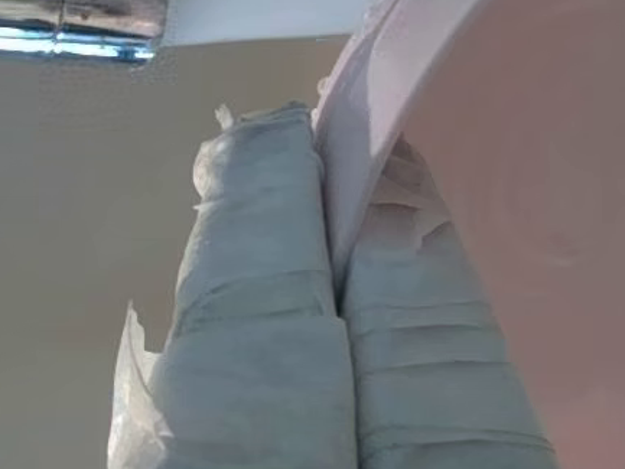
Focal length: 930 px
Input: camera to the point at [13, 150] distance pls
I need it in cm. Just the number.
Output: 49.5
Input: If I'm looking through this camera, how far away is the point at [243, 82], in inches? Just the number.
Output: 21.0
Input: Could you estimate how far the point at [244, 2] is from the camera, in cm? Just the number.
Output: 18.1
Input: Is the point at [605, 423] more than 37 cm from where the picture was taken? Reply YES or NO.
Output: NO
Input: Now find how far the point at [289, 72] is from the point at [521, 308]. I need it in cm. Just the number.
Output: 38.8
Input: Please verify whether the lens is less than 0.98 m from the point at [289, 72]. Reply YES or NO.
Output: YES
